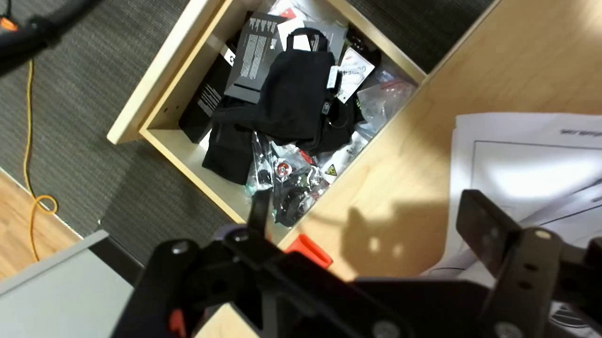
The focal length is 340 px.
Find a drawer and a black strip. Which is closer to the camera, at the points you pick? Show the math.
Drawer: pixel (212, 19), depth: about 46.1 cm
Black strip: pixel (109, 251), depth: about 137.4 cm
Compare the depths: 46.1 < 137.4
Closer: drawer
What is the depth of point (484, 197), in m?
0.15
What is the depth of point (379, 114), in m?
0.42
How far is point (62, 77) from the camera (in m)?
1.28
